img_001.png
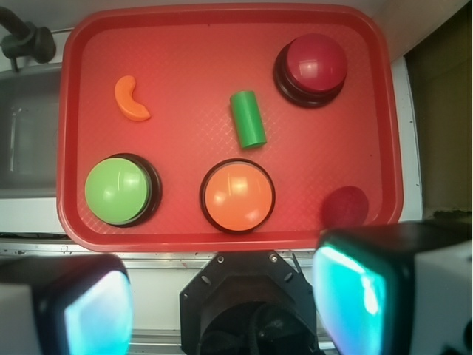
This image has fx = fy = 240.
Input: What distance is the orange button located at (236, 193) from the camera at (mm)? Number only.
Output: 270
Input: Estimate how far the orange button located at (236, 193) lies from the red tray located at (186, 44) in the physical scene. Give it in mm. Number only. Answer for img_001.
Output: 217
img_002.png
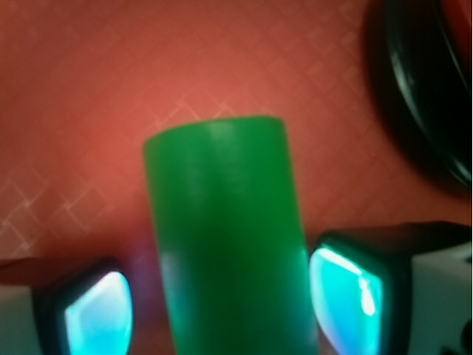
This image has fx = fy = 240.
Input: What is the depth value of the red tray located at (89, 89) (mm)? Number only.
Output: 85
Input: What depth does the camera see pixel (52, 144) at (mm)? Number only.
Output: 83
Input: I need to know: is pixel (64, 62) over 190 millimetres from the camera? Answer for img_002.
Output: No
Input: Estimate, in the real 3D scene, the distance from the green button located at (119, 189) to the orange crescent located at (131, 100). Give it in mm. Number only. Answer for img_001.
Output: 120
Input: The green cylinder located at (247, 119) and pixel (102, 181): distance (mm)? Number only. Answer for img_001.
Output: 185
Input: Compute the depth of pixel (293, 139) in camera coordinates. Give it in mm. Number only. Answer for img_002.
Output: 94
